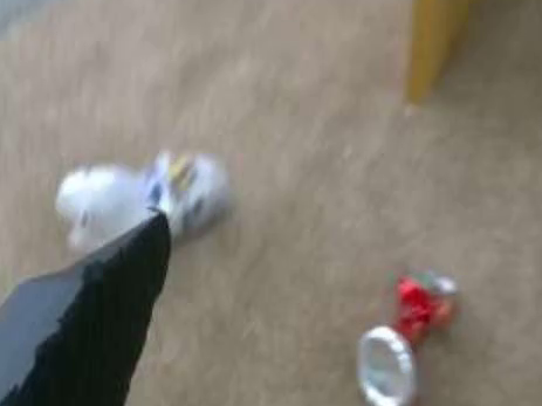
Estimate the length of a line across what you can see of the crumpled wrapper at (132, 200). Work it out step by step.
True size: about 15.3 cm
Edge pixels: (57, 212), (230, 186)
Size in the image = sqrt((230 - 57)^2 + (212 - 186)^2) = 175 px
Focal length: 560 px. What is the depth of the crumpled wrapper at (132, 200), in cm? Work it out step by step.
Depth = focal length * true size / size in the image = 560 * 15.3 / 175 = 49.0 cm
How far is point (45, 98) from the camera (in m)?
0.67
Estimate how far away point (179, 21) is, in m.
0.79
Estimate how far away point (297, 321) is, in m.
0.49
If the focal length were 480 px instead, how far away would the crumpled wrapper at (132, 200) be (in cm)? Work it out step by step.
Depth = focal length * true size / size in the image = 480 * 15.3 / 175 = 42.0 cm
